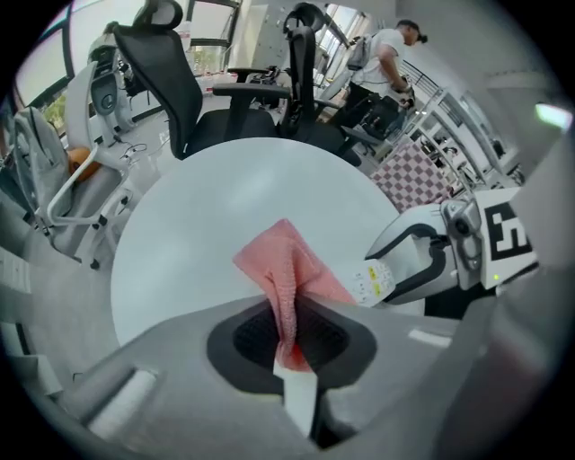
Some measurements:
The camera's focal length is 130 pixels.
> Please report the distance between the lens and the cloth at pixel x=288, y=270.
9.7 cm
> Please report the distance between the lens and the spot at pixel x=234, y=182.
17.7 cm
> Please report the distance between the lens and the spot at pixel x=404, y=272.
20.0 cm
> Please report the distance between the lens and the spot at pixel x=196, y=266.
11.9 cm
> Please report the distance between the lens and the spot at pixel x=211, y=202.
15.4 cm
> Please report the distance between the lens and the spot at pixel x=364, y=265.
14.4 cm
